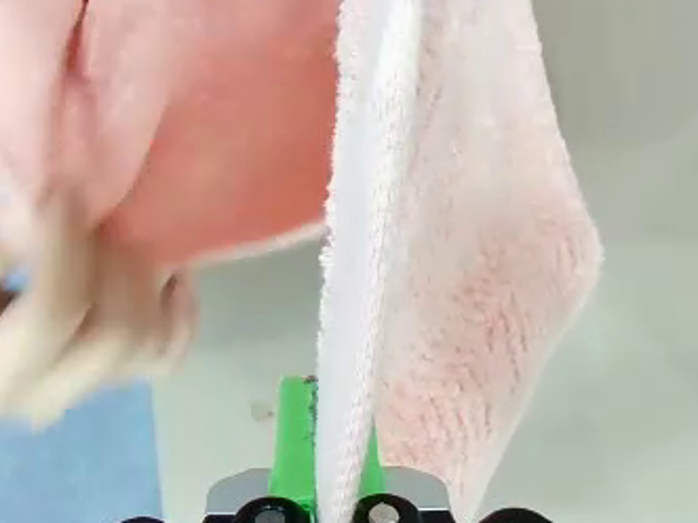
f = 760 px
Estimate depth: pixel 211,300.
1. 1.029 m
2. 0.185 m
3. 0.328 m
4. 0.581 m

4

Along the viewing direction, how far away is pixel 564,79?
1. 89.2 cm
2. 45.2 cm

2

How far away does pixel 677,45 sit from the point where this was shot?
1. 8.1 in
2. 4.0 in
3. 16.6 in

3

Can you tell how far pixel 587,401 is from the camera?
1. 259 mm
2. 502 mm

2

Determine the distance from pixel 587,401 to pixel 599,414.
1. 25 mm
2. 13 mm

2

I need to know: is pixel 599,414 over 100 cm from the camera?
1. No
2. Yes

1

